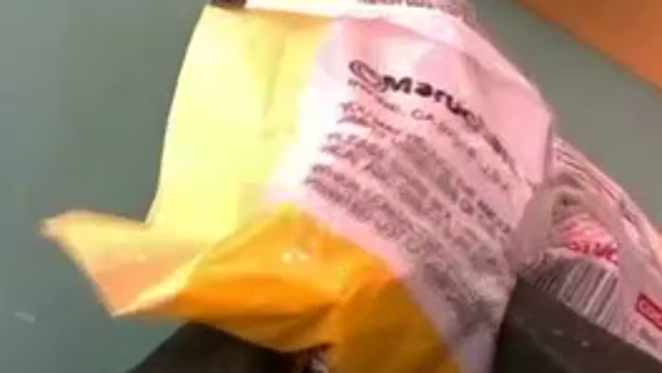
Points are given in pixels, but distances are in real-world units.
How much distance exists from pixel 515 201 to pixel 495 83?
0.02 m

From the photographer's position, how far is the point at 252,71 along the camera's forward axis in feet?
0.31

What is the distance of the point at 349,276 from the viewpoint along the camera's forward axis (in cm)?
7.3

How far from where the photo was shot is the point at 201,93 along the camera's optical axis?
0.09m

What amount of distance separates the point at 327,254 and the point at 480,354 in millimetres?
23

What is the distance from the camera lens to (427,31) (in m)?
0.10

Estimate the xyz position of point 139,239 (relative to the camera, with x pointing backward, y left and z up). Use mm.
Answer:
(-74, 18, -5)

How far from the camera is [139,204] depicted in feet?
0.42

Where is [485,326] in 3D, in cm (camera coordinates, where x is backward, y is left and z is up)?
(-8.6, -1.6, -1.5)

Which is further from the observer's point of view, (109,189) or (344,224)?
(109,189)

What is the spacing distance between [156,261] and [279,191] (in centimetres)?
1.3

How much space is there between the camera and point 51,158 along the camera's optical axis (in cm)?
12.3

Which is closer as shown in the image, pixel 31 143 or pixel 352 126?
pixel 352 126

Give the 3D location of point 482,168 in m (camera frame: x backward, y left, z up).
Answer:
(-0.092, -0.017, 0.002)

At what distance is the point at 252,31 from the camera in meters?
0.10

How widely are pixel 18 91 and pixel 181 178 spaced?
0.179ft

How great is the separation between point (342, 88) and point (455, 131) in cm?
1.4

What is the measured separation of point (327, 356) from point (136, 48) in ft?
0.28

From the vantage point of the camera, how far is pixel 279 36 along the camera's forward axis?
9.7 centimetres

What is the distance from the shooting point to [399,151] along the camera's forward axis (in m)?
0.08

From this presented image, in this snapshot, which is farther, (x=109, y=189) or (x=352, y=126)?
(x=109, y=189)
